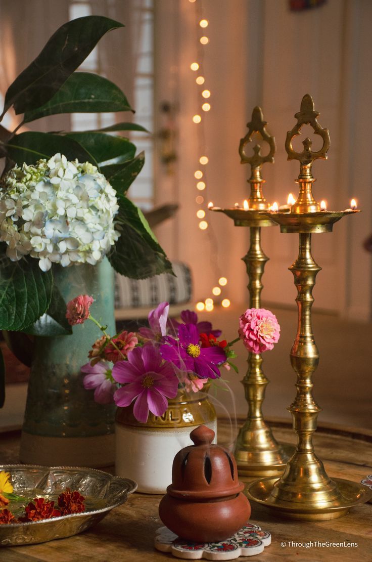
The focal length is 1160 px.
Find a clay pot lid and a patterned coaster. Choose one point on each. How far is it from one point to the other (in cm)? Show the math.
Clay pot lid: pixel (204, 469), depth ~ 105.1 cm
Patterned coaster: pixel (215, 550), depth ~ 104.1 cm
Offset across the image ~ 7.1 cm
Depth offset = 105.1 - 104.1 = 1.0 cm
Total distance = sqrt(offset across the image**2 + depth offset**2) = sqrt(7.1**2 + 1.0**2) = 7.2 cm
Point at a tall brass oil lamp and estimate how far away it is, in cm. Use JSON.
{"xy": [256, 381], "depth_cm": 135.8}
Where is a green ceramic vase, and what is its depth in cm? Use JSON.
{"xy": [62, 381], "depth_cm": 132.6}
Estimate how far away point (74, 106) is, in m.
1.418
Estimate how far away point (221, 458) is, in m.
1.056
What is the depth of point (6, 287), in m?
1.250
